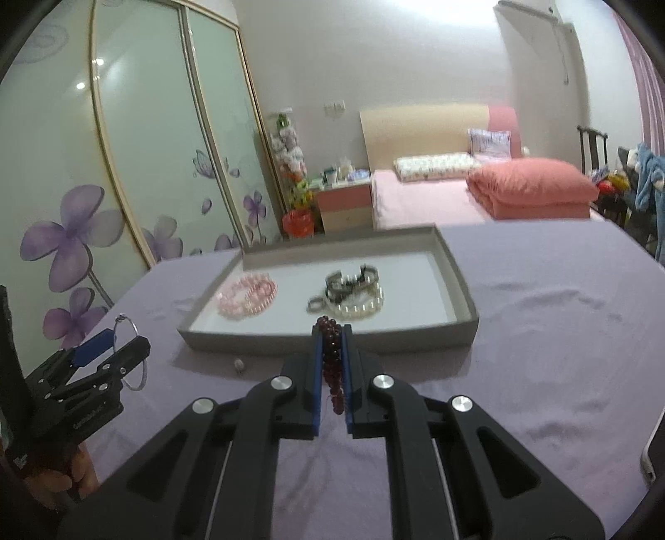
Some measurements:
The distance between the lens and the surface at <387, 419> is 0.06 m.
The camera sees the surface at <454, 153> at a depth of 1.80 m.
In camera coordinates, the surface at <259, 79> has a depth of 1.73 m.
The camera depth at the surface at <523, 124> is 1.55 m.
